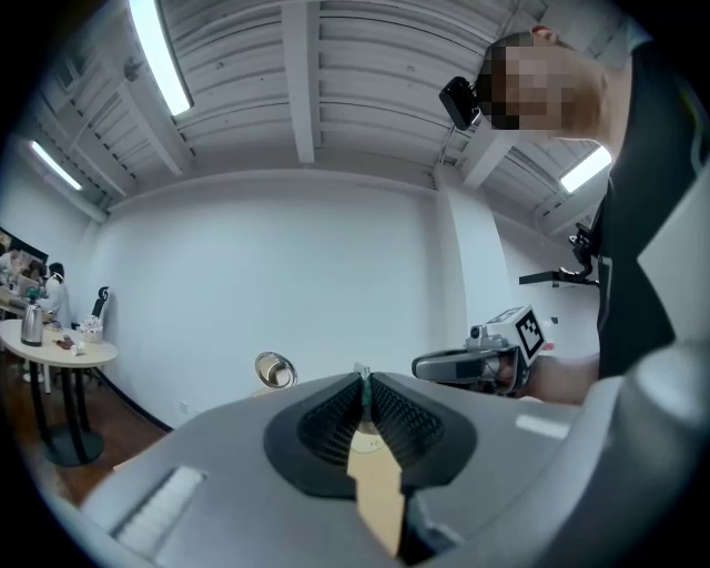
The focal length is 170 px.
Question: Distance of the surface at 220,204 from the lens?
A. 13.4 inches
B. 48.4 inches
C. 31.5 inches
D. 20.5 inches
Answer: B

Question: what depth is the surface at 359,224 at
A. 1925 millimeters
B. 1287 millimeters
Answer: B

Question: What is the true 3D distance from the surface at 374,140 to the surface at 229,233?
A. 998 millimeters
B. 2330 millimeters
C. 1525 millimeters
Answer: C

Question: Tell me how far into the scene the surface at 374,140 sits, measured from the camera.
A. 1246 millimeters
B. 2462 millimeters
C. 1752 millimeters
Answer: A

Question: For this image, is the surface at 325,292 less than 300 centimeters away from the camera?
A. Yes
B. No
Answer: A

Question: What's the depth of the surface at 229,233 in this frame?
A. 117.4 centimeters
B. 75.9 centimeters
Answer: A

